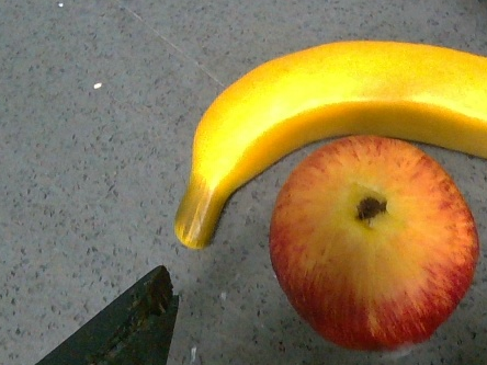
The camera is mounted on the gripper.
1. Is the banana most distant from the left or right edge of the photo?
Left
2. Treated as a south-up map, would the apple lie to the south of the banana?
No
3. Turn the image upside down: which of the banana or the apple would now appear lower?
The banana
